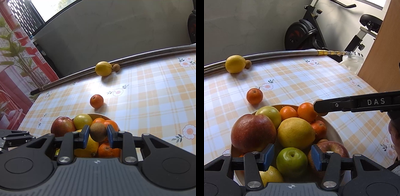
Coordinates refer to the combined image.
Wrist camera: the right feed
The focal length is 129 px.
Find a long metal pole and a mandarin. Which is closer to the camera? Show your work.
Long metal pole: at (277, 54), depth ≈ 44.6 cm
Mandarin: at (307, 111), depth ≈ 23.5 cm
Depths: 23.5 < 44.6
Closer to the camera: mandarin
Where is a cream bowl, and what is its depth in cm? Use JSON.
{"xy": [331, 132], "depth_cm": 24.6}
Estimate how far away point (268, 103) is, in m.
0.30
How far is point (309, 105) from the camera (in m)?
0.24
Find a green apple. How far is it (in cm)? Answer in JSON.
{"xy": [291, 162], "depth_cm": 15.1}
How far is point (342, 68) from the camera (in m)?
0.52
